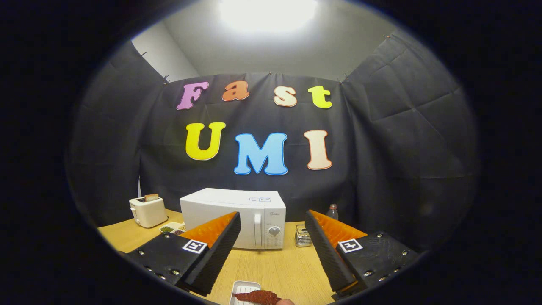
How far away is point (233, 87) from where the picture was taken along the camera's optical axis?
96.7cm

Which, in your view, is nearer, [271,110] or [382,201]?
[382,201]

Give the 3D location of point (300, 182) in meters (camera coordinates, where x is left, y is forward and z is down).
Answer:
(-0.154, 0.835, 0.173)

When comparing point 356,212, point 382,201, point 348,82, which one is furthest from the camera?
point 348,82

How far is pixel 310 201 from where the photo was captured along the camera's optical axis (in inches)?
31.48

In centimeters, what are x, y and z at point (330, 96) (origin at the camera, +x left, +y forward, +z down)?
(-45.2, 96.4, -57.6)

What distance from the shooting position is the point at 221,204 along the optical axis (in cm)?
41.2

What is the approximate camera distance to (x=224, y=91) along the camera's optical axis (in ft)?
3.127

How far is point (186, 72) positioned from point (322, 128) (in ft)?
7.968

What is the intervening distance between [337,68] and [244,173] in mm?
2246

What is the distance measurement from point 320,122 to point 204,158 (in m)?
0.847

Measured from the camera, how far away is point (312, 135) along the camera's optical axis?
881 mm

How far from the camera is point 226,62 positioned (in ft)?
5.670

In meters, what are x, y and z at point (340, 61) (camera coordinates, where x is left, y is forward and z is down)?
(-1.077, 1.530, -1.815)

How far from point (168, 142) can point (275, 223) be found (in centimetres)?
97.0

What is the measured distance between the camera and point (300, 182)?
835 mm

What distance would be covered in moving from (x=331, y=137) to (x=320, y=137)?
8.1 centimetres

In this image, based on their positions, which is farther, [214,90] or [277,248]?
[214,90]

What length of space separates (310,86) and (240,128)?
2.328ft

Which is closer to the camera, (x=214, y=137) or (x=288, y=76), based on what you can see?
(x=214, y=137)

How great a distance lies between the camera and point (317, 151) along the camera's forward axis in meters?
0.858

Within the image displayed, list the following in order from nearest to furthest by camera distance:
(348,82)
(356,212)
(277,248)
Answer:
1. (277,248)
2. (356,212)
3. (348,82)

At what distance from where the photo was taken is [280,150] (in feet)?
2.902
